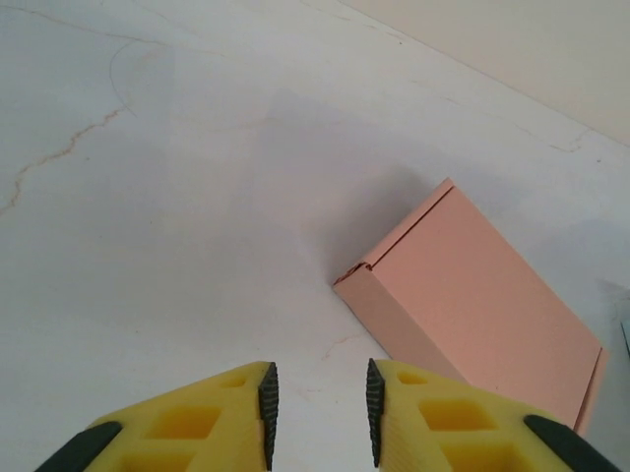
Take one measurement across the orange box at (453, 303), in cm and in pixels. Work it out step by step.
Physical span ≈ 13.8 cm
Opposite edges: (389, 234), (561, 420)
Span in the image = sqrt((561 - 389)^2 + (420 - 234)^2) = 253 px
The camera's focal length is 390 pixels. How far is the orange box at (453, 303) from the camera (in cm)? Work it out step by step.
Depth = focal length * physical span / span in the image = 390 * 13.8 / 253 = 21.3 cm
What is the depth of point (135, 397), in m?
0.176
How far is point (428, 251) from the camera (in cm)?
22.7
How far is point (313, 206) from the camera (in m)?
0.261
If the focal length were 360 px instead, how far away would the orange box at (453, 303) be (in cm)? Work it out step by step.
Depth = focal length * physical span / span in the image = 360 * 13.8 / 253 = 19.6 cm
